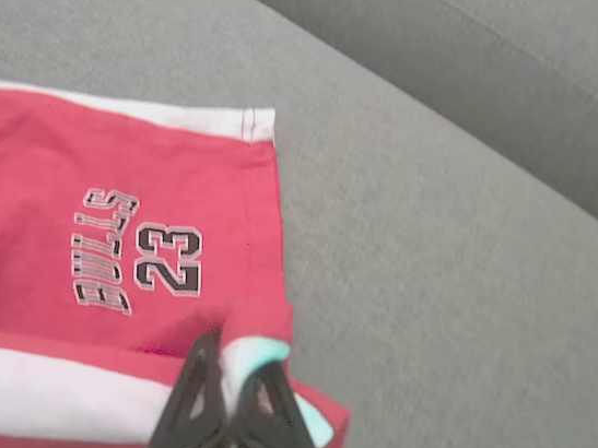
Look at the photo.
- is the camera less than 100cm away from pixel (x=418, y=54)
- Yes
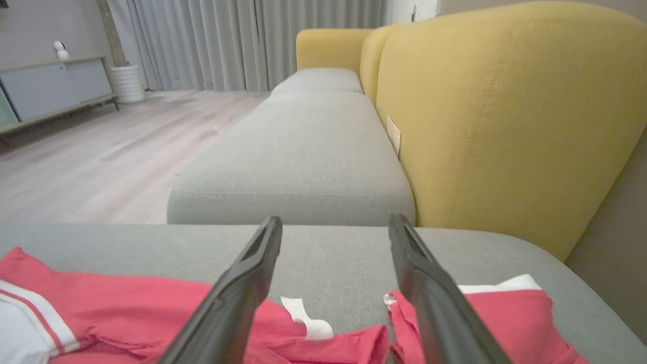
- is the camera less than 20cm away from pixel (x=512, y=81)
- No
